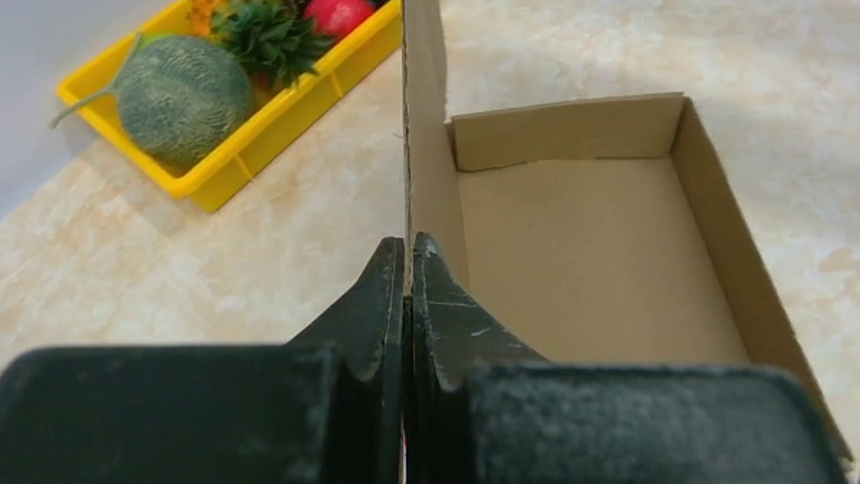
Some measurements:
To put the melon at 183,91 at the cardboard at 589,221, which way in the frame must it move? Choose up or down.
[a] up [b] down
[b] down
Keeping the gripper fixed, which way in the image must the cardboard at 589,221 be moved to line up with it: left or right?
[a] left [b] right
[a] left
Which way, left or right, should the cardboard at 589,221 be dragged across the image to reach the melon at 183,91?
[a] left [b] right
[a] left
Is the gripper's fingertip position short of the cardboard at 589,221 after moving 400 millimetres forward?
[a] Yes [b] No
[b] No
